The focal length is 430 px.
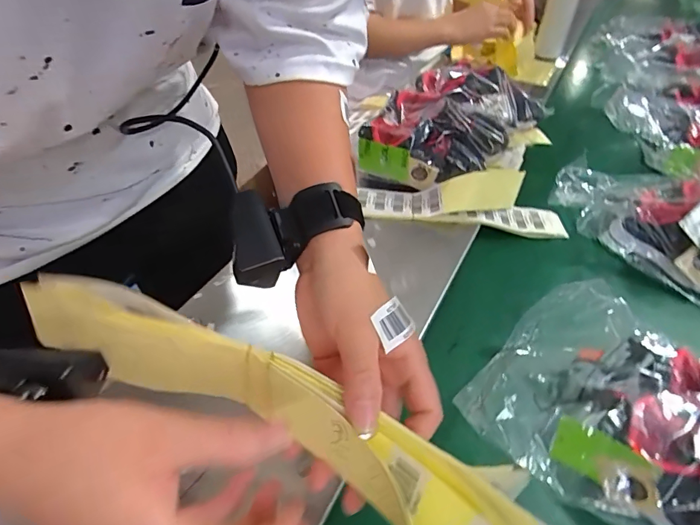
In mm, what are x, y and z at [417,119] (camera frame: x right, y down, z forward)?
(94, -198, 589)

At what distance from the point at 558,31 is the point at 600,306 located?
0.75 metres

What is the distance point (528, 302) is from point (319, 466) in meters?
0.30

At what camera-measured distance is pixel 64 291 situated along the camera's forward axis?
0.944 ft

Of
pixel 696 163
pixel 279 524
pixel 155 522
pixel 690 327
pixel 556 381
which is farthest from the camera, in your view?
pixel 696 163

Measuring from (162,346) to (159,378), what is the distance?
0.02 m

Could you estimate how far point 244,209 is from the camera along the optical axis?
0.999 ft

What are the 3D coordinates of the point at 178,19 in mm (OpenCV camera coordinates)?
(-103, -146, 264)

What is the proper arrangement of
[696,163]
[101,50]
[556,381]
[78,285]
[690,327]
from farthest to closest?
1. [696,163]
2. [690,327]
3. [556,381]
4. [78,285]
5. [101,50]

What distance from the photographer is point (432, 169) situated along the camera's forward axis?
0.57 meters

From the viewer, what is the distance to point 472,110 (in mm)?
639

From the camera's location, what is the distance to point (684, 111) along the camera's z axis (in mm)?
716

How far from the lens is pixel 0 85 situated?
23.0 cm

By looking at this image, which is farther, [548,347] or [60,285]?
[548,347]

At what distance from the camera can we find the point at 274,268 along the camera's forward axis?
29.2 centimetres

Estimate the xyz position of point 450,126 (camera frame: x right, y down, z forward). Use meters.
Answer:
(0.137, -0.185, 0.578)

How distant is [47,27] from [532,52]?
0.94 m

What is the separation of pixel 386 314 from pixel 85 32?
232mm

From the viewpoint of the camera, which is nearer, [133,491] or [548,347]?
[133,491]

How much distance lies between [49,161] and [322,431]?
0.31 m

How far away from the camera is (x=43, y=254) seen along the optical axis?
1.359 ft

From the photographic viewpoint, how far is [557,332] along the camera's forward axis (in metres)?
0.43
